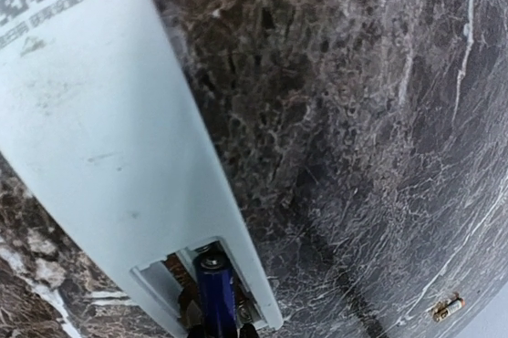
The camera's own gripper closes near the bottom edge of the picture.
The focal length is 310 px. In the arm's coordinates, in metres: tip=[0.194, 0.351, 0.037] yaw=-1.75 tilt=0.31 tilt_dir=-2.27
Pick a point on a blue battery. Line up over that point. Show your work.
Blue battery: pixel (212, 264)
Spot straight below the gripper: (222, 336)
Offset right in the picture ~ -0.001 m
Offset up in the picture ~ 0.031 m
Picture right, in the arm's axes = (cos(yaw), sin(yaw)) = (cos(-1.75), sin(-1.75)) = (-0.178, -0.984)
Picture up, in the arm's axes = (-sin(yaw), cos(yaw)) = (0.984, -0.178)
Move = offset right * picture right + offset up * picture up = -0.001 * (-0.178, -0.984) + 0.031 * (0.984, -0.178) = (0.031, -0.005) m
Target = tip + move = (0.194, 0.351) + (0.031, -0.005) = (0.225, 0.346) m
Distance to move = sqrt(0.031**2 + (-0.005)**2) = 0.031 m
Lined up to begin with (within 0.02 m)? 0.031 >= 0.02, so no
